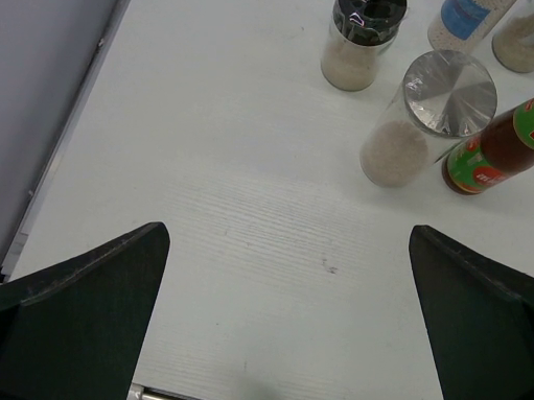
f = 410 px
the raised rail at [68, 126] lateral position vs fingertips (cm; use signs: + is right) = -25
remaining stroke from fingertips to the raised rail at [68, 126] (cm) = 24
